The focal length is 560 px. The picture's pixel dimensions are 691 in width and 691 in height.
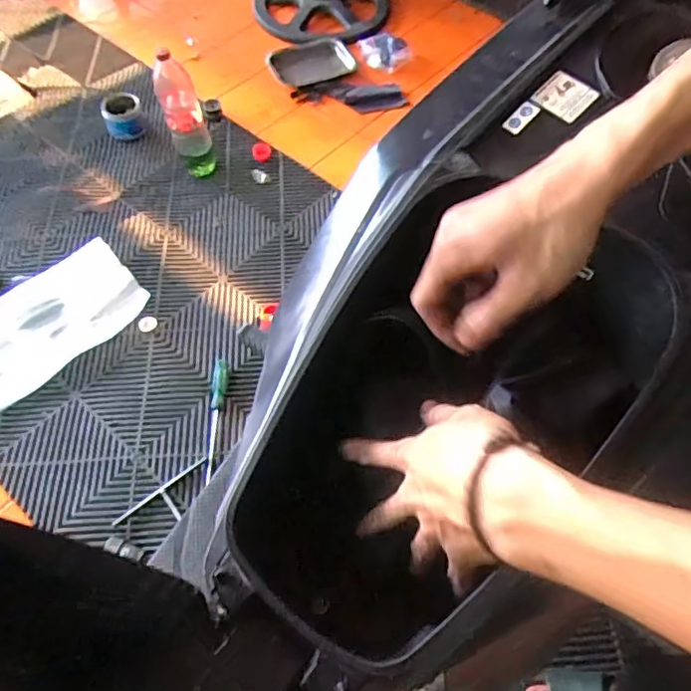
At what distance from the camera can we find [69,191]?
1.402 metres

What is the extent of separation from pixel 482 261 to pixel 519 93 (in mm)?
216

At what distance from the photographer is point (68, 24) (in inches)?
70.03

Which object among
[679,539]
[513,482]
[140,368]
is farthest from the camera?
[140,368]

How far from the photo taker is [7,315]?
1207 millimetres

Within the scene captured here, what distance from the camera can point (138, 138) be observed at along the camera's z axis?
4.927 feet

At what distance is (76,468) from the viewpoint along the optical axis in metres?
1.057

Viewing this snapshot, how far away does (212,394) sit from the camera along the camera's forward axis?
43.97 inches

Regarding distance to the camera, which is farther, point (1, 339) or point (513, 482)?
point (1, 339)

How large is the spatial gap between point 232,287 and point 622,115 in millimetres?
1054

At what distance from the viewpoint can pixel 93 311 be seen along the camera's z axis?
123.8 cm

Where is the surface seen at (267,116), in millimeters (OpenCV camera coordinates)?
(-219, -641, 1558)

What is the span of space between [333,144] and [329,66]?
0.335m

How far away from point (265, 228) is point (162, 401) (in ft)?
1.614

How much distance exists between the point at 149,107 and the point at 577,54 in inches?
53.27

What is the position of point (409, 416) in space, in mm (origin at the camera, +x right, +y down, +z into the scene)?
(64, 71, 551)

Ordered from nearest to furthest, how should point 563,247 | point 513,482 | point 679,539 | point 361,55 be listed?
point 679,539, point 513,482, point 563,247, point 361,55

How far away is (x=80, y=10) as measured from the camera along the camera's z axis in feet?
6.570

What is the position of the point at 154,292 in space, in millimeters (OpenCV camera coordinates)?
(-431, -120, 1254)

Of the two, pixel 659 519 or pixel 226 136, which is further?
pixel 226 136

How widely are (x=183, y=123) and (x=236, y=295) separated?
0.432 m

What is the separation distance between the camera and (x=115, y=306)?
1239mm

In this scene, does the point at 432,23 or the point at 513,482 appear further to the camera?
the point at 432,23
